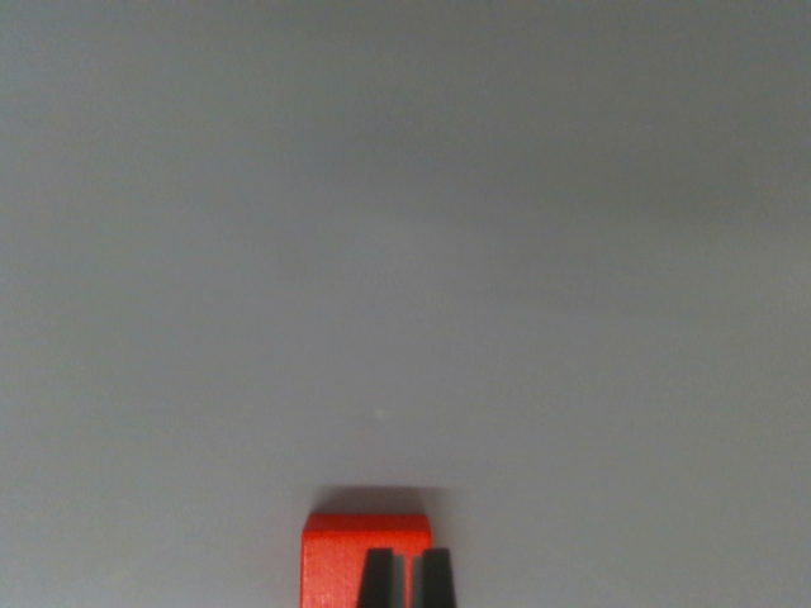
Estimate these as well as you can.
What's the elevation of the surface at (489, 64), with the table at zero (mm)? 0
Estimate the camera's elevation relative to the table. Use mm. 282
